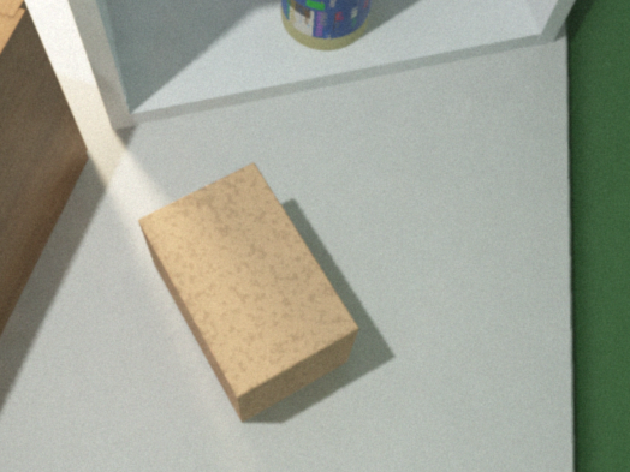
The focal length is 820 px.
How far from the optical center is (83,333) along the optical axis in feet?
1.75

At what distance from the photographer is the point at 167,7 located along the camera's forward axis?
619 millimetres

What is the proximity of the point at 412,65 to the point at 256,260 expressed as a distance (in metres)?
0.23

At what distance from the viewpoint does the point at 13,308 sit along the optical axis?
0.54 meters

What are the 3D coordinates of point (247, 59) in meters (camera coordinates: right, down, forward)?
(-0.050, -0.131, 0.605)

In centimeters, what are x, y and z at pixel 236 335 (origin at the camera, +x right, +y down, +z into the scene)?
(-4.4, 5.6, 45.7)

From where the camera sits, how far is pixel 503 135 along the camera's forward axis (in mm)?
609

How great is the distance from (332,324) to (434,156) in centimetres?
19.1

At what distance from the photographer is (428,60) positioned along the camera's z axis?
0.62 m

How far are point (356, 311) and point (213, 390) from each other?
0.355 feet

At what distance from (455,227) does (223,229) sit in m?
0.18

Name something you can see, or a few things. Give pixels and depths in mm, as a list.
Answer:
- box (249, 290): 468 mm

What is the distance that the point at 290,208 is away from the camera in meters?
0.58

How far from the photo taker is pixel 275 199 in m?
0.49

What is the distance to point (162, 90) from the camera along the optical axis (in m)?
0.59
